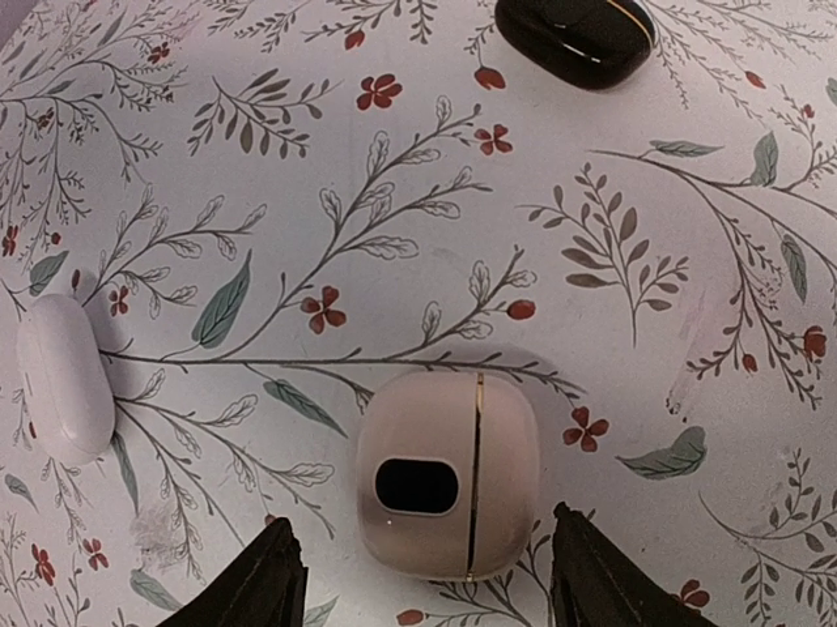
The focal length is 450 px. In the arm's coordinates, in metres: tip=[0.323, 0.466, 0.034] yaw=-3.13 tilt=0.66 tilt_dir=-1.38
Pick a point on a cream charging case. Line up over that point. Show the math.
Cream charging case: pixel (449, 456)
Spot straight below the gripper: (426, 538)
Offset right in the image ≈ 0.005 m
Offset up in the image ≈ 0.020 m
Image right, in the arm's axes = (cos(yaw), sin(yaw)) = (cos(-3.13), sin(-3.13)) = (-1.000, -0.012)
Image up, in the arm's axes = (-sin(yaw), cos(yaw)) = (0.012, -1.000)
Move = offset right × image right + offset up × image up = 0.005 × (-1.000, -0.012) + 0.020 × (0.012, -1.000) = (-0.005, -0.020) m
New position = tip + move = (0.323, 0.466) + (-0.005, -0.020) = (0.318, 0.446) m
Distance to move = √((-0.005)² + (-0.020)²) = 0.021 m
Lined up already (within 0.02 m)? 0.021 ≥ 0.02, so no
